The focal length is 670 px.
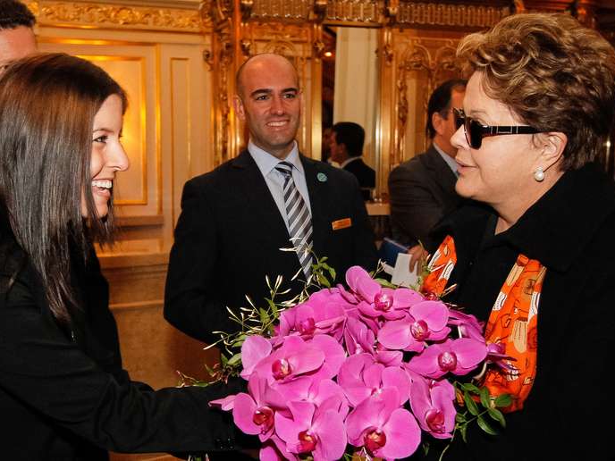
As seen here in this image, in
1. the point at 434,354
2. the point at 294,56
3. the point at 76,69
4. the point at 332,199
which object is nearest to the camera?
the point at 434,354

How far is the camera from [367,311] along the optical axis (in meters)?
1.27

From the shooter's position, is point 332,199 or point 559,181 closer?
point 559,181

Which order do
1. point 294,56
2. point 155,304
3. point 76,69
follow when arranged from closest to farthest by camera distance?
point 76,69
point 155,304
point 294,56

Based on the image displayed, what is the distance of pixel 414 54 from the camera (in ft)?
20.2

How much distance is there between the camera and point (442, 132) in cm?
345

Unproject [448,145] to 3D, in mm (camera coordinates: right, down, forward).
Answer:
(712, -432, 3416)

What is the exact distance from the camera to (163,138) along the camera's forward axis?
20.9ft

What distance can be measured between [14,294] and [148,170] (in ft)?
17.2

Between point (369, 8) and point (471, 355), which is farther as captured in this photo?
point (369, 8)

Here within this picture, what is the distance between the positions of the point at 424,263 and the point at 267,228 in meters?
0.78

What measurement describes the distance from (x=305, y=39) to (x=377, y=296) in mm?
5074

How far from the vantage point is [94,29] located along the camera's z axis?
609cm

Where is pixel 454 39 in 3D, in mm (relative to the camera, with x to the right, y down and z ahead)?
(1364, -1770, 6269)

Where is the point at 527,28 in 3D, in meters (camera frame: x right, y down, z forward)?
(0.52, -0.48, 1.60)

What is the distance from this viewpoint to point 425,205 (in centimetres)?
333

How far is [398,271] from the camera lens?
3.03m

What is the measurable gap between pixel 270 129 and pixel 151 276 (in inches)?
81.1

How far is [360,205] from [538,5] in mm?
4584

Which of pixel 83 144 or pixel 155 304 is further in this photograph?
pixel 155 304

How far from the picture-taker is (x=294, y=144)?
288 centimetres

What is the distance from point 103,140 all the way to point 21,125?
186 mm

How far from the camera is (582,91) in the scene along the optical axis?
156 cm
